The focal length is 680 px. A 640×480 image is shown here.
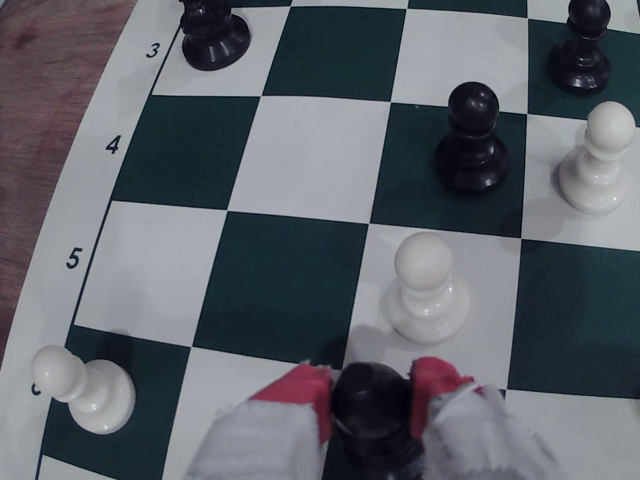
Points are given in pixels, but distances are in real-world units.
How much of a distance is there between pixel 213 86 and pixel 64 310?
7.8cm

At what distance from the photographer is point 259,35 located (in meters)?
0.198

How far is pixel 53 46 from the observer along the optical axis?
21.9cm

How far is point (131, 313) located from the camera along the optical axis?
0.164m

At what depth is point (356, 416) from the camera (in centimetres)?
11.1

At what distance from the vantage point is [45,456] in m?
0.151

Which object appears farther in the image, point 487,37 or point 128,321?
point 487,37

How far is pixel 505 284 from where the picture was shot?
150mm

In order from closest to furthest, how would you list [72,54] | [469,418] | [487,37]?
[469,418]
[487,37]
[72,54]

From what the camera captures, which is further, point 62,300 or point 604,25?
point 62,300

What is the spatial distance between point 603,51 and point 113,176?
0.147 metres

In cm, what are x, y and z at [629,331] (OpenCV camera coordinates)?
(7.1, 2.1, 13.9)

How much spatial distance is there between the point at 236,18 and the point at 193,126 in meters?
0.037

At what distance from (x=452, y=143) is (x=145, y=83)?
0.324 ft

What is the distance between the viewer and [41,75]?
0.212m

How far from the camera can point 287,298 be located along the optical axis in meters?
0.158

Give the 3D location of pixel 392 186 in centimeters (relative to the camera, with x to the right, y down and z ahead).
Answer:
(1.8, -1.3, 16.6)

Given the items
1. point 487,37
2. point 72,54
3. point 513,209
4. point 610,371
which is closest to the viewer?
point 610,371

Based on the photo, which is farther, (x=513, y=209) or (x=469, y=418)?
(x=513, y=209)

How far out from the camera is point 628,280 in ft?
0.473

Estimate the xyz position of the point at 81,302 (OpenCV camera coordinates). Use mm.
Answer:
(-64, 17, 168)

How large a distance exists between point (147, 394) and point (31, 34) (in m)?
0.155

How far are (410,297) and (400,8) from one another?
0.324ft
